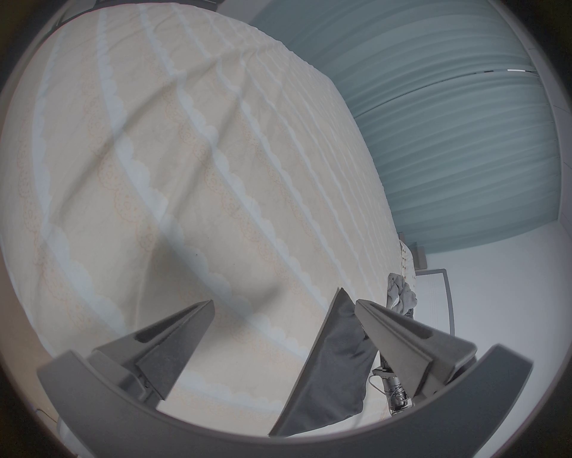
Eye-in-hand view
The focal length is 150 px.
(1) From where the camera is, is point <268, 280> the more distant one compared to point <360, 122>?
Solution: nope
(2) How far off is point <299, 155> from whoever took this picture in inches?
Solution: 9.4 in
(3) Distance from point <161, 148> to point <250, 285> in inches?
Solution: 5.6 in
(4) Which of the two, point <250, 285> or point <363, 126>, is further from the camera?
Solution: point <363, 126>
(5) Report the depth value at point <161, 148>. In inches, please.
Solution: 3.7 in
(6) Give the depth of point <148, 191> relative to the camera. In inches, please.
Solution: 3.4 in
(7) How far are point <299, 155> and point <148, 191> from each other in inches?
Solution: 8.5 in
